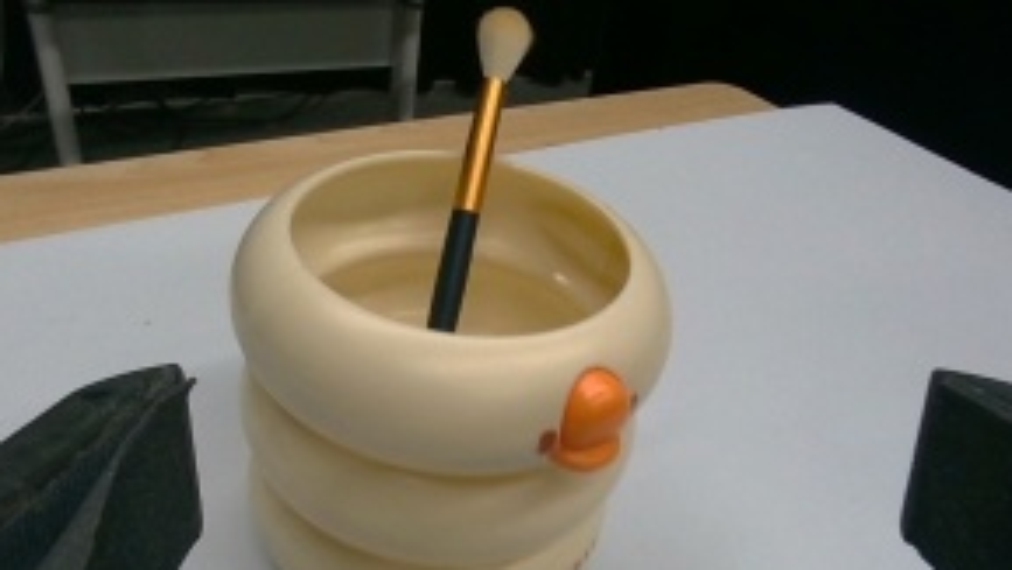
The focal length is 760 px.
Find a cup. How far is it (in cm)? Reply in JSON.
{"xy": [442, 438], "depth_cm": 14.7}
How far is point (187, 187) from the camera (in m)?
0.404
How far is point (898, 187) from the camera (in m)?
0.497
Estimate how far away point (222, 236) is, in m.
0.338
